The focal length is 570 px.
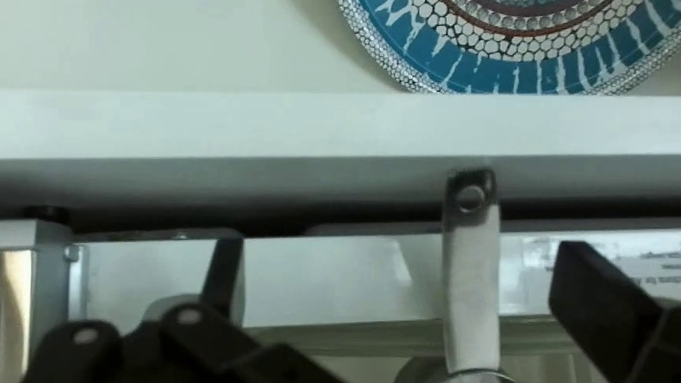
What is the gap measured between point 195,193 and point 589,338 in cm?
12.4

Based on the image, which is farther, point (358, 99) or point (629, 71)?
point (629, 71)

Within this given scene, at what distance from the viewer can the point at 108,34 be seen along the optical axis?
0.534 m

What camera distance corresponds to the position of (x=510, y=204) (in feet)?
0.821

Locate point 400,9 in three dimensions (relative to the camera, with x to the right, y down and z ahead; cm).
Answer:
(5.7, -17.8, 56.7)

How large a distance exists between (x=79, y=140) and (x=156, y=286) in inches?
2.34

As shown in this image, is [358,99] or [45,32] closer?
[358,99]

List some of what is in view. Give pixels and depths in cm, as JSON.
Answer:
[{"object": "measuring spoon", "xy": [471, 283], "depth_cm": 18.3}]

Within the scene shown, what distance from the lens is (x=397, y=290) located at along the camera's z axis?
199 mm

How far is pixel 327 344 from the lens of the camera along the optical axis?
0.195 metres

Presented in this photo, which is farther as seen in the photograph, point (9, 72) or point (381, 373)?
point (9, 72)

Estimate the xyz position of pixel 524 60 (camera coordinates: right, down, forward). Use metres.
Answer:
(0.185, -0.133, 0.603)

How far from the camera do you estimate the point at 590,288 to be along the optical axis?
146 millimetres

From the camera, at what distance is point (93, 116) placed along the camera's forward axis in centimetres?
14.5

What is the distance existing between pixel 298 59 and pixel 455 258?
1.401 feet

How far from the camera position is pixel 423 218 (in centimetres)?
25.2

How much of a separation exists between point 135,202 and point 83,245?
2.4cm

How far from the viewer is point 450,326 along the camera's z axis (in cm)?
18.6
